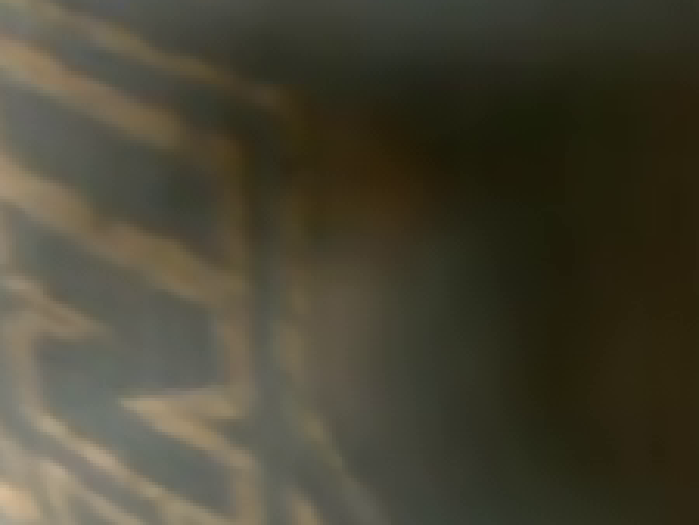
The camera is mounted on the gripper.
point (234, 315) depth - 8.9 cm
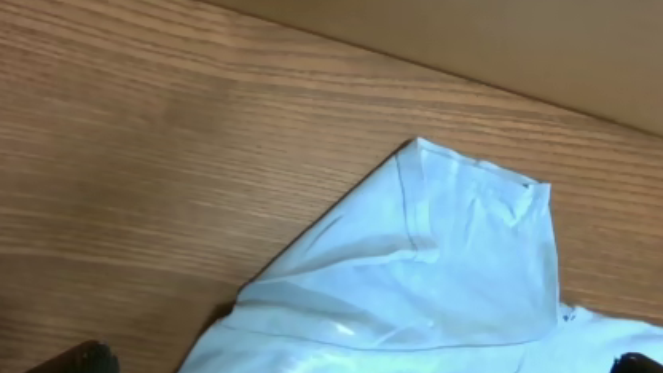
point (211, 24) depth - 32.5 cm
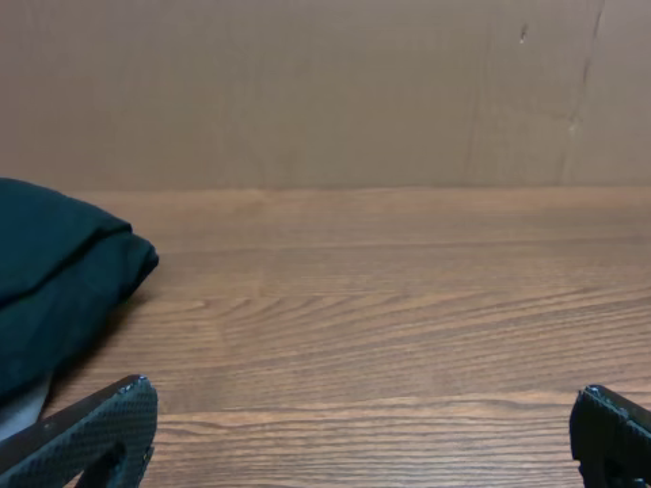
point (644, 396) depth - 29.1 cm
